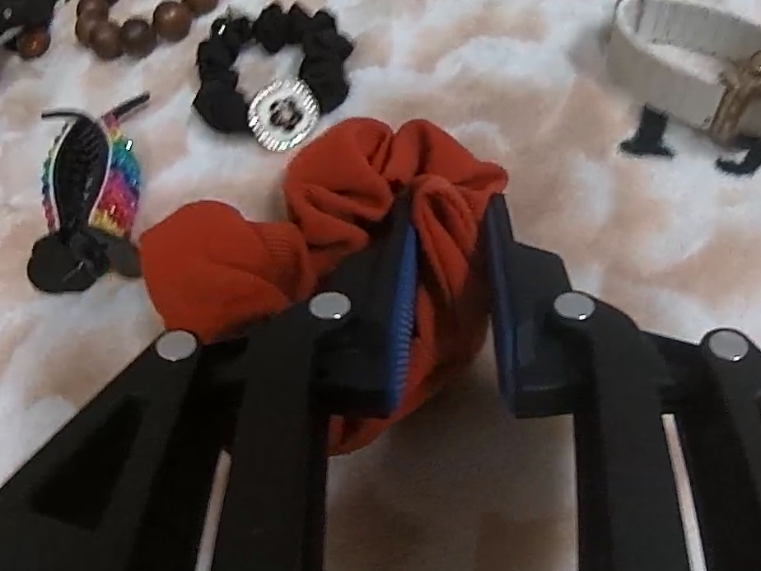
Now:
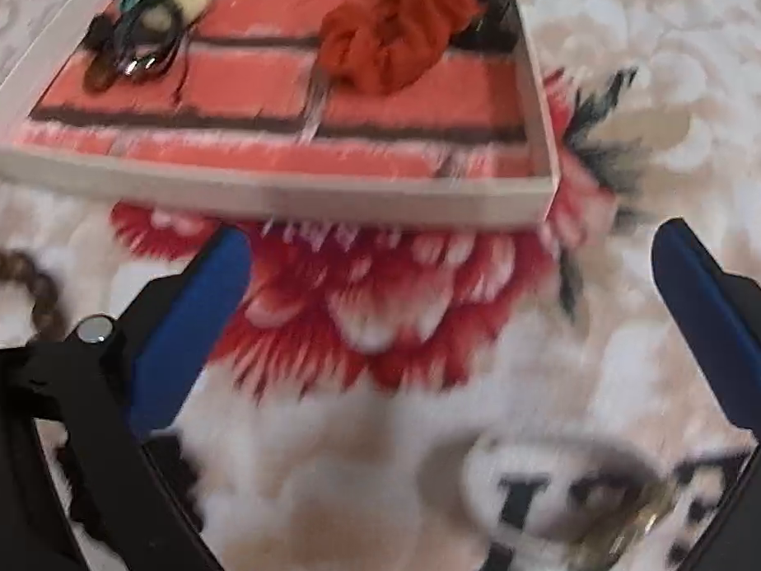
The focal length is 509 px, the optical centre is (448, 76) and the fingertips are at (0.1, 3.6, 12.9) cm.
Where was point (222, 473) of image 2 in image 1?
[378, 51]
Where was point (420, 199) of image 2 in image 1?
out of view
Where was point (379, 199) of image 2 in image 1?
out of view
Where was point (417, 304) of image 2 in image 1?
out of view
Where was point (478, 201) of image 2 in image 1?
out of view
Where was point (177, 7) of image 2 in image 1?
out of view
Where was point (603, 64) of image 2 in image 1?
out of view
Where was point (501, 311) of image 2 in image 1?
out of view
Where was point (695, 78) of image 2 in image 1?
out of view
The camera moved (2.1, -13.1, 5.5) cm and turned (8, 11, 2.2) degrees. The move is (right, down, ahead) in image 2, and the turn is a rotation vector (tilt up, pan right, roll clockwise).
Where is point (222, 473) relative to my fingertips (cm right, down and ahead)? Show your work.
Same point in image 1: (378, 51)
Lens distortion: too large to triangulate
Depth by eye ≈ 13.4 cm
Right of the camera ≈ -8.6 cm
Down from the camera ≈ 15.1 cm
Offset = (right, down, depth) - fingertips = (-8.6, 15.1, 13.4) - (0.1, 3.6, 12.9) = (-8.7, 11.5, 0.5) cm
Is that point where the fingertips would close? no
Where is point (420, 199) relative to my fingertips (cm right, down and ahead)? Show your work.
Same point in image 1: out of view, so can't triangulate
Depth by eye ≈ 21.1 cm
Right of the camera = (x - centre x) * depth / focal length = (420 - 448) * 21.1 / 509 = -1.2 cm
Down from the camera = (y - centre y) * depth / focal length = (199 - 76) * 21.1 / 509 = 5.1 cm
Offset = (right, down, depth) - fingertips = (-1.2, 5.1, 21.1) - (0.1, 3.6, 12.9) = (-1.3, 1.5, 8.2) cm
Is that point where the fingertips would close? no
